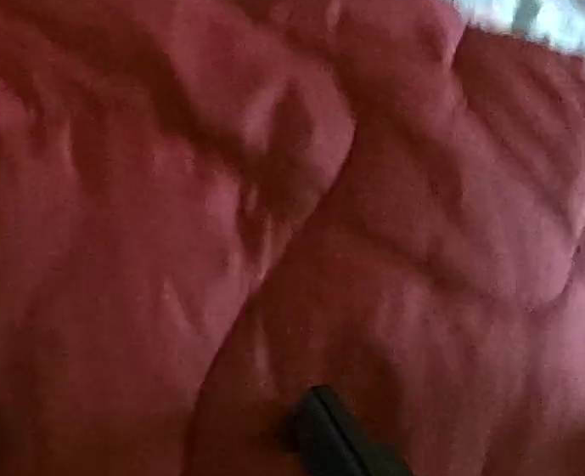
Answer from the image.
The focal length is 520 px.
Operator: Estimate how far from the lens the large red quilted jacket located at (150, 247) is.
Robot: 131 mm
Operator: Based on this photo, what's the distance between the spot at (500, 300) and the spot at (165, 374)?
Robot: 105 mm
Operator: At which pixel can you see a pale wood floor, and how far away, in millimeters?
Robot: No pale wood floor in view, so I can't say.
